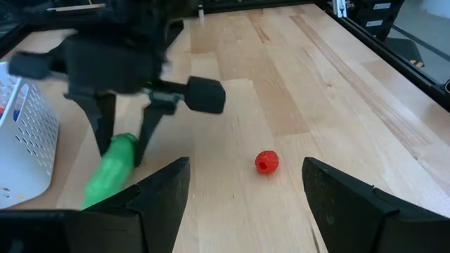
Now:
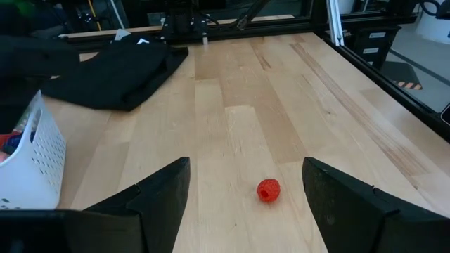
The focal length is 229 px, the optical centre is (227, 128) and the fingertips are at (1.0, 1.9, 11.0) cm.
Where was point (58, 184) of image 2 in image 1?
[50, 164]
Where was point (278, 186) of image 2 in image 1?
[276, 158]
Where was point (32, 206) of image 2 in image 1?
[22, 190]
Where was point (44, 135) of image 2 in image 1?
[31, 113]
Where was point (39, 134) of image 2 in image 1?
[25, 112]
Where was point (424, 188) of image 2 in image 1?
[424, 159]
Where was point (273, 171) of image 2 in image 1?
[271, 143]
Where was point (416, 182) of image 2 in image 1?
[417, 153]
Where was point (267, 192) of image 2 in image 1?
[266, 164]
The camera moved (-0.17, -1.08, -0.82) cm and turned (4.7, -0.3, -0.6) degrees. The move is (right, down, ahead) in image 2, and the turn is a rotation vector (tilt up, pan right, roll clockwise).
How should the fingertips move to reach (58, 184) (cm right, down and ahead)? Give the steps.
Same point in image 1: (50, 164)
Lens distortion: small
With the camera's turn undone = (50, 164) rotated by (-4.7, 0.3, 0.6) degrees = (49, 181)
Shift in x = 49 - 58 = -9 px, too small to triangulate
Depth by eye ≈ 26.0 cm
Right of the camera ≈ -19.4 cm
Down from the camera ≈ 6.4 cm
From the fingertips = (right, down, depth) - fingertips = (-19.4, 6.4, 26.0) - (1.0, 1.9, 11.0) = (-20.4, 4.5, 15.0) cm
Between the fingers? no
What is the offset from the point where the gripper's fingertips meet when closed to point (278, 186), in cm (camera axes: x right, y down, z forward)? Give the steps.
Same point in image 1: (276, 158)
Lens distortion: small
With the camera's turn undone = (276, 158) rotated by (-4.7, 0.3, 0.6) degrees = (278, 178)
Shift in y = 178 - 186 = -8 px, too small to triangulate
Depth by eye ≈ 23.8 cm
Right of the camera = (x - centre x) × depth / focal length = (278 - 227) × 23.8 / 229 = 5.3 cm
Down from the camera = (y - centre y) × depth / focal length = (186 - 128) × 23.8 / 229 = 6.0 cm
From the fingertips = (right, down, depth) - fingertips = (5.3, 6.0, 23.8) - (1.0, 1.9, 11.0) = (4.3, 4.1, 12.8) cm
Between the fingers? no
